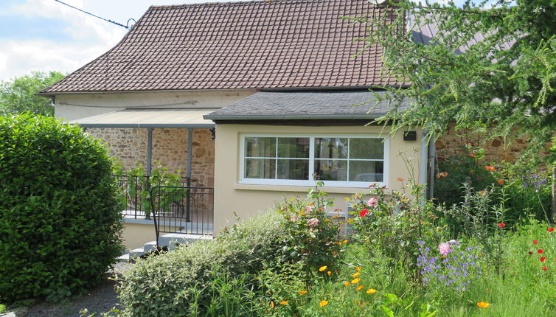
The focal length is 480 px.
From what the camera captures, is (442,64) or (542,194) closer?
(442,64)

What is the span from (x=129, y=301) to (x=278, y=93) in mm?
8591

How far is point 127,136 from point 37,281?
997 centimetres

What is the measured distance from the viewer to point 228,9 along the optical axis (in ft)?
56.0

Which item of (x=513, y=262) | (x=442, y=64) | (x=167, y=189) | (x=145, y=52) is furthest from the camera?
(x=145, y=52)

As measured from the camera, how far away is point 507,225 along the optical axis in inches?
349

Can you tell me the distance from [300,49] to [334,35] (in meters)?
1.12

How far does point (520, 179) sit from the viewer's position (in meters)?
8.28

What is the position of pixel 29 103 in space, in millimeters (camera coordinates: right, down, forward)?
(-23084, -5096, 44875)

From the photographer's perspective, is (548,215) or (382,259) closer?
(382,259)

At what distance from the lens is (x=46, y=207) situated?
261 inches

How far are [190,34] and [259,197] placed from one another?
875 cm

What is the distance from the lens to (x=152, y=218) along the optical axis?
11023 millimetres

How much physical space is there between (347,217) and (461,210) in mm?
3239

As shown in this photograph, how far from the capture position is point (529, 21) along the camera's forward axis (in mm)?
4348

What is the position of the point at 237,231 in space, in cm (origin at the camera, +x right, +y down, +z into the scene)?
(-47, 86, 568)

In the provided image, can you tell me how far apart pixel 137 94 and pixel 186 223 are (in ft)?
20.1

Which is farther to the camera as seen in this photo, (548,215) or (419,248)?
(548,215)

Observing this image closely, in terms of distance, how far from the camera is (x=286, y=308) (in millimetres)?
4547

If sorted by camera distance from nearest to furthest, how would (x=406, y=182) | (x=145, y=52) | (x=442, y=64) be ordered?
(x=442, y=64), (x=406, y=182), (x=145, y=52)

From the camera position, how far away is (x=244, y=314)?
4617mm

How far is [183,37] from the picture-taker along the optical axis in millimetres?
16375

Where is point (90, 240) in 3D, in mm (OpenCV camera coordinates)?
(-2744, 1202, 7074)
